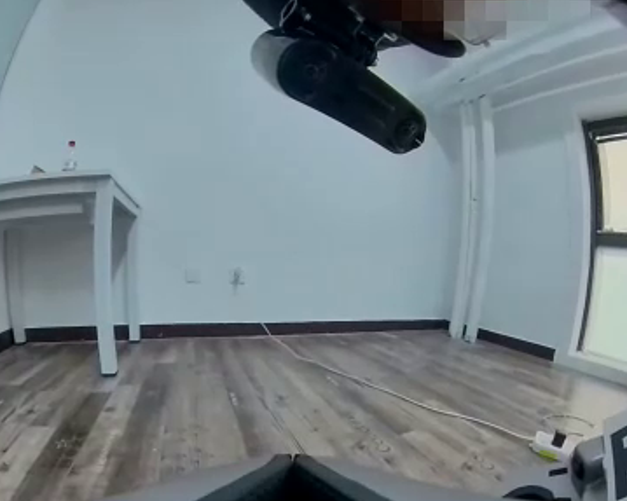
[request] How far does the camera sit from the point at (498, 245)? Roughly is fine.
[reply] 194 cm
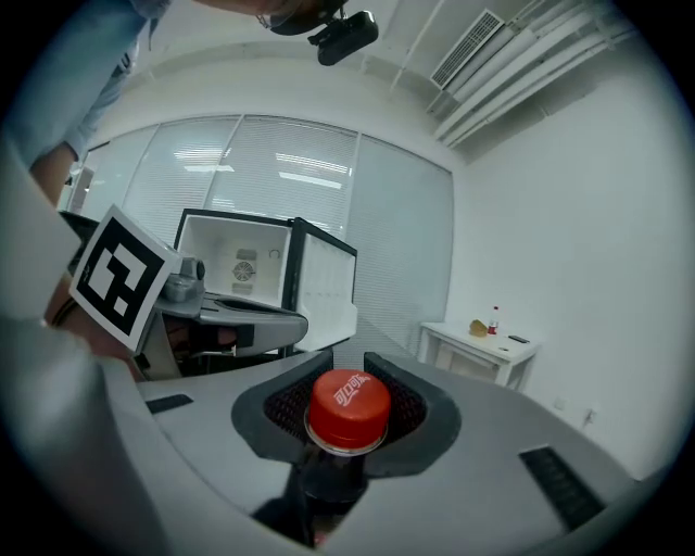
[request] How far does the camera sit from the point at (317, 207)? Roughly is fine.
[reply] 115 cm
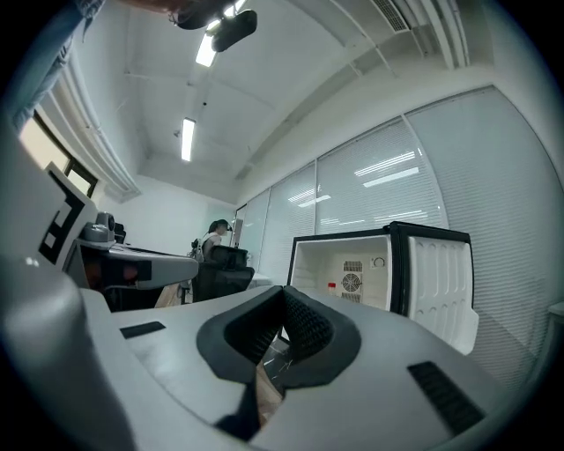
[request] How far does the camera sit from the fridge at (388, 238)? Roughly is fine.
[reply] 33 cm
